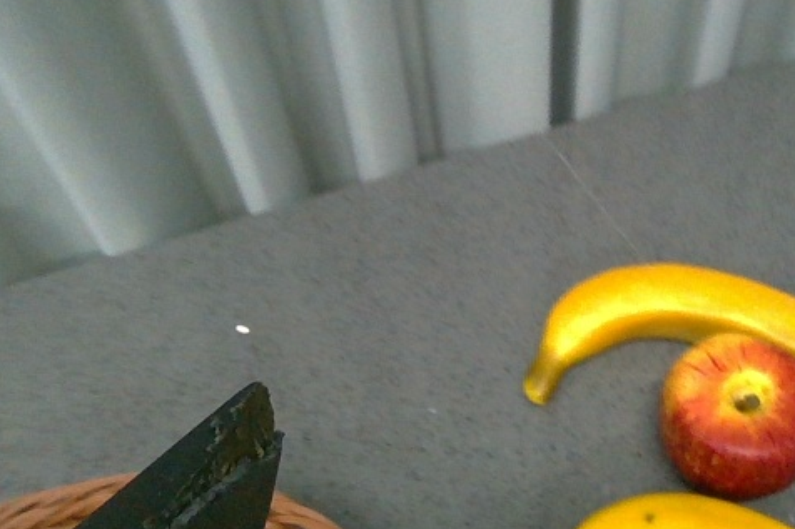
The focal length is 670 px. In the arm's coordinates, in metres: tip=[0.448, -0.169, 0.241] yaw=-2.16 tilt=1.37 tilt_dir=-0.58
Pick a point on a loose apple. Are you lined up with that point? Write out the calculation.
Loose apple: pixel (742, 413)
Going straight down, the gripper lands: below the picture
Offset right in the picture ≈ 0.096 m
Offset up in the picture ≈ 0.101 m
Picture right, in the arm's axes = (cos(yaw), sin(yaw)) = (cos(-2.16), sin(-2.16)) = (-0.556, -0.831)
Picture up, in the arm's axes = (-sin(yaw), cos(yaw)) = (0.831, -0.556)
Move = offset right * picture right + offset up * picture up = 0.096 * (-0.556, -0.831) + 0.101 * (0.831, -0.556) = (0.031, -0.136) m
Goal = tip + move = (0.448, -0.169) + (0.031, -0.136) = (0.479, -0.305) m
Distance to move = sqrt(0.031^2 + (-0.136)^2) = 0.139 m
Lined up (within 0.02 m)? 0.139 >= 0.02, so no
